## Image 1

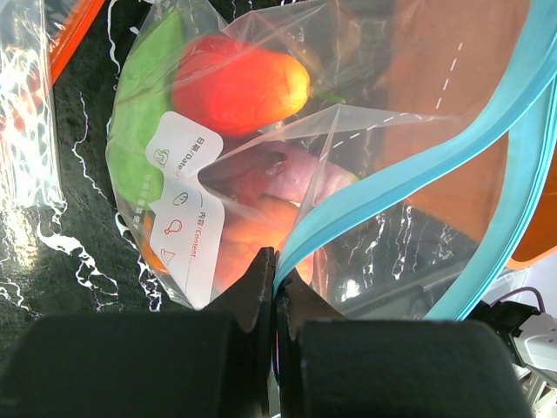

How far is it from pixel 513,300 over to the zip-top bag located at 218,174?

0.800 m.

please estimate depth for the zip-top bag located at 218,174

0.245 m.

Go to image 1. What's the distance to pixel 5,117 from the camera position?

0.220 m.

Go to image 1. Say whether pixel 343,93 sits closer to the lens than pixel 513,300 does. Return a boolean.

True

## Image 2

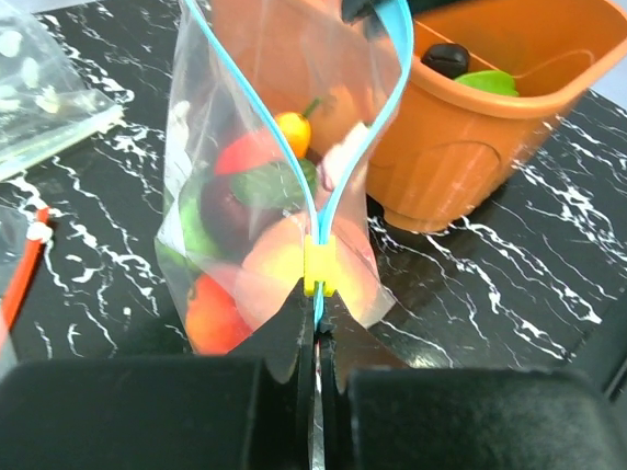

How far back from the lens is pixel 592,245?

0.436 m.

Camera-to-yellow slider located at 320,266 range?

0.089 m.

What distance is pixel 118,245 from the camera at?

0.361 m.

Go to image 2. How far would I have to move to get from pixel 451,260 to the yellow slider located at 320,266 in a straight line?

0.335 m.

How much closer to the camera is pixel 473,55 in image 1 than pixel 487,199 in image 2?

0.153 m.

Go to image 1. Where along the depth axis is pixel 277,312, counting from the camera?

0.086 m.

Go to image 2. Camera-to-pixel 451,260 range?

0.399 m.

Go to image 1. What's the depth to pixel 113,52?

0.237 m.

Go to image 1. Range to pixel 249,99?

0.229 m.

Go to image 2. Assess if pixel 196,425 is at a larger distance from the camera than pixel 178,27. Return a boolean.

False

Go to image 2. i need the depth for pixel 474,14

0.490 m.

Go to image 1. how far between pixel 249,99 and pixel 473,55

0.218 m.

